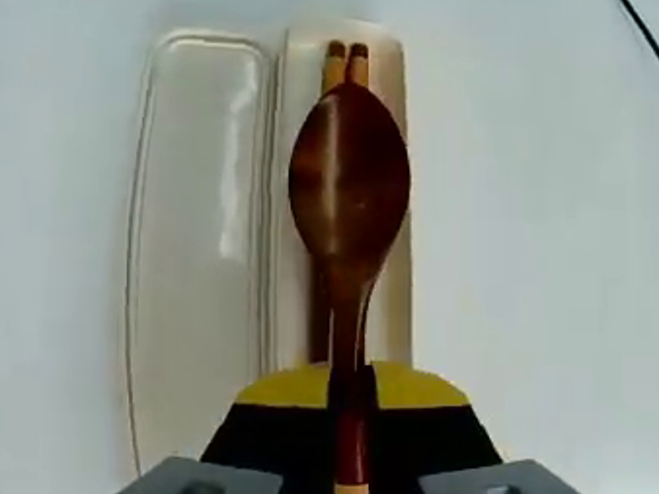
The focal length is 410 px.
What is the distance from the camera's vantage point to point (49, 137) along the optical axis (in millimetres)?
138

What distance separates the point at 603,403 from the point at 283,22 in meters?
0.285

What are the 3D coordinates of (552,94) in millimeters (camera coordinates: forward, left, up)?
(214, -138, 89)

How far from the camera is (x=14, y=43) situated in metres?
0.133

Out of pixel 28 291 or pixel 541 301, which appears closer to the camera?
pixel 28 291

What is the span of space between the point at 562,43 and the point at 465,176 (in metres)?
0.144

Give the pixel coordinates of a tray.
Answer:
(383, 293)

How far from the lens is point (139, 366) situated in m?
0.141

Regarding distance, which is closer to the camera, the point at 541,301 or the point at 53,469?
the point at 53,469

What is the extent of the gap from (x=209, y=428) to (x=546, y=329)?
0.169 meters

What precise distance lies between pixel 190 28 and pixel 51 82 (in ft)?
0.223

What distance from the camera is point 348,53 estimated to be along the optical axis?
0.162 metres

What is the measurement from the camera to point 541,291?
19.5cm

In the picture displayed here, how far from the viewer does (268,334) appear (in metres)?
0.155

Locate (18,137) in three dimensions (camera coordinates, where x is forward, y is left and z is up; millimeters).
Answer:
(133, 132, 40)

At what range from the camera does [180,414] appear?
0.471ft

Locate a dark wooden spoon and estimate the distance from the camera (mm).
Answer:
(351, 184), 129 mm

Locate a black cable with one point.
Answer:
(644,30)

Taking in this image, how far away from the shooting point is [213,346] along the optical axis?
0.491 feet

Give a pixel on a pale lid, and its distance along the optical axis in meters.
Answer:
(199, 233), 0.152 meters

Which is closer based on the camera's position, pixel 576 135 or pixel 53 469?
pixel 53 469
